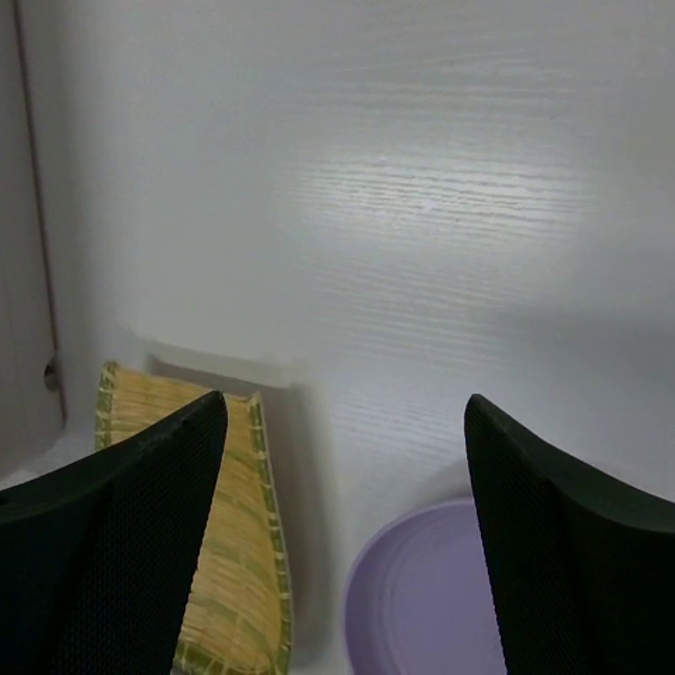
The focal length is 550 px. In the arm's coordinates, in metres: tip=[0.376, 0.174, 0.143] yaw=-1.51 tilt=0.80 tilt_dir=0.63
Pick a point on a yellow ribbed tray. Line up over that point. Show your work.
Yellow ribbed tray: at (235, 629)
Spot straight below the gripper: (486, 324)
Error right in the picture ~ -0.157 m
Error up in the picture ~ -0.224 m
Picture right, in the arm's axes = (cos(yaw), sin(yaw)) = (cos(-1.51), sin(-1.51)) = (0.061, -0.998)
Picture up, in the arm's axes = (-sin(yaw), cos(yaw)) = (0.998, 0.061)
Move = error right * picture right + error up * picture up = -0.157 * (0.061, -0.998) + (-0.224) * (0.998, 0.061) = (-0.233, 0.143) m
Target = tip + move = (0.376, 0.174) + (-0.233, 0.143) = (0.143, 0.317) m
Distance to move = sqrt((-0.233)**2 + 0.143**2) = 0.273 m
Already lined up (within 0.02 m)? 0.273 >= 0.02, so no
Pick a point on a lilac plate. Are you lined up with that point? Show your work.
Lilac plate: at (419, 618)
Spot straight below the gripper: (486, 324)
Error right in the picture ~ -0.028 m
Error up in the picture ~ -0.171 m
Picture right, in the arm's axes = (cos(yaw), sin(yaw)) = (cos(-1.51), sin(-1.51)) = (0.061, -0.998)
Picture up, in the arm's axes = (-sin(yaw), cos(yaw)) = (0.998, 0.061)
Move = error right * picture right + error up * picture up = -0.028 * (0.061, -0.998) + (-0.171) * (0.998, 0.061) = (-0.172, 0.018) m
Target = tip + move = (0.376, 0.174) + (-0.172, 0.018) = (0.204, 0.192) m
Distance to move = sqrt((-0.172)**2 + 0.018**2) = 0.173 m
Lined up (within 0.02 m)? 0.173 >= 0.02, so no
